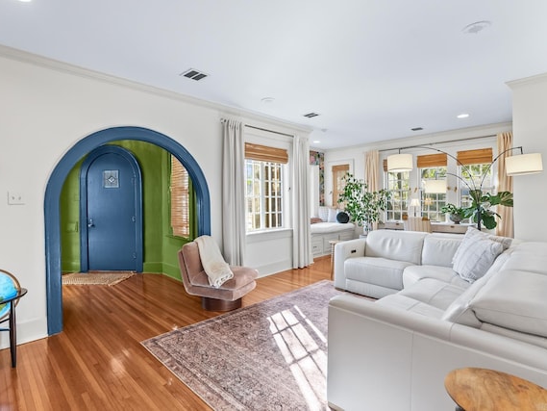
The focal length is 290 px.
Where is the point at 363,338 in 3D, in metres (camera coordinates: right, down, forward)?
(0.50, 0.73, 1.63)

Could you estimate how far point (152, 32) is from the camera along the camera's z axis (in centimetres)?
244

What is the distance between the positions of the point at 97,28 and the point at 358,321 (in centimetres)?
292

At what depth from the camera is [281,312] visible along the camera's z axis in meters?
3.44

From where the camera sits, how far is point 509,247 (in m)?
3.09

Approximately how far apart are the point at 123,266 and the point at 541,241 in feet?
20.3

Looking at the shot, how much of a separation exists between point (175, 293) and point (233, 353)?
197cm

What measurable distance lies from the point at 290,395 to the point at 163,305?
226cm

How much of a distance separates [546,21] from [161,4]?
9.83 feet

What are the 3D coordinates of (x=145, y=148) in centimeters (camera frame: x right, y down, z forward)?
(-236, -104, 537)

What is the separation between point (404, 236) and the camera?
4.17 m

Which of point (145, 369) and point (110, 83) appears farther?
point (110, 83)

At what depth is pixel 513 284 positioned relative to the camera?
5.04 feet

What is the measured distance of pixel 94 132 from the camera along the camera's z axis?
3178 millimetres

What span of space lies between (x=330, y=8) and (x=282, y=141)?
3.36 m

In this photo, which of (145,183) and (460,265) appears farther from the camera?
(145,183)

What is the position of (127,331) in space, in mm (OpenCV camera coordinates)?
(-1490, 1282, 2969)

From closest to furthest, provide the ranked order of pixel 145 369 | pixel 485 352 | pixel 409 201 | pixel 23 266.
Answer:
pixel 485 352, pixel 145 369, pixel 23 266, pixel 409 201

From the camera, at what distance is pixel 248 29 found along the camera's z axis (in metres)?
2.41

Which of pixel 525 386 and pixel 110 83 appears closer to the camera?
pixel 525 386

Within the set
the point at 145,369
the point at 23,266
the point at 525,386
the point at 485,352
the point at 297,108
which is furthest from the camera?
the point at 297,108

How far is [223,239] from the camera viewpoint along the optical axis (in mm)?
4402

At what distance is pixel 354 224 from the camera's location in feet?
25.2
